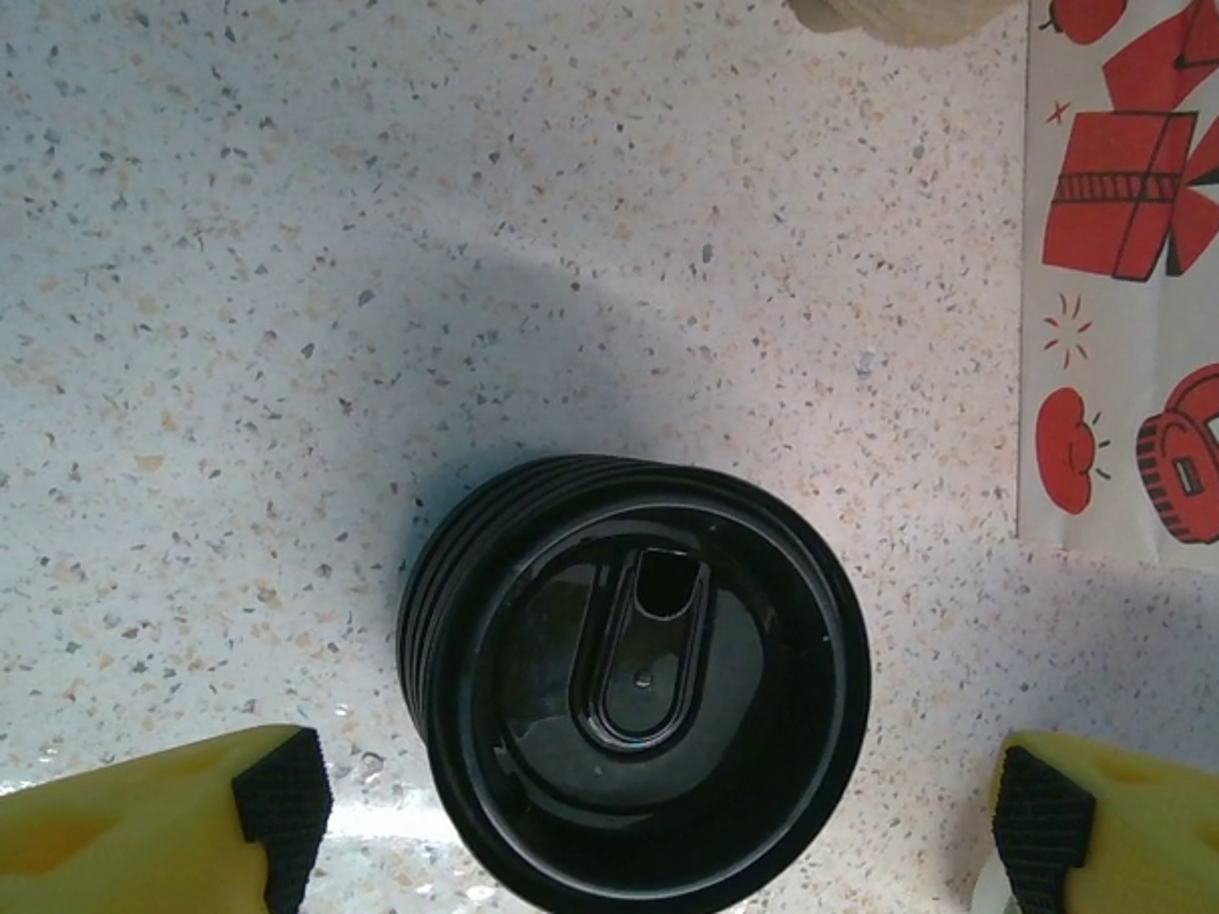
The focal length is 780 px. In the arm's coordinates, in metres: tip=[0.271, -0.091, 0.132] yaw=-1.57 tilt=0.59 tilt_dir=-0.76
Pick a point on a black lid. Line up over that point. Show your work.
Black lid: at (635, 661)
Going straight down, the gripper lands at: (516, 639)
Gap right in the picture ≈ 0.027 m
Gap up in the picture ≈ -0.008 m
Picture right, in the arm's axes = (cos(yaw), sin(yaw)) = (cos(-1.57), sin(-1.57)) = (0.001, -1.000)
Picture up, in the arm's axes = (-sin(yaw), cos(yaw)) = (1.000, 0.001)
Move = gap right × picture right + gap up × picture up = 0.027 × (0.001, -1.000) + (-0.008) × (1.000, 0.001) = (-0.008, -0.027) m
Target = tip + move = (0.271, -0.091) + (-0.008, -0.027) = (0.263, -0.118) m
Distance to move = √((-0.008)² + (-0.027)²) = 0.028 m
Lined up before the move (within 0.02 m)? 0.028 ≥ 0.02, so no
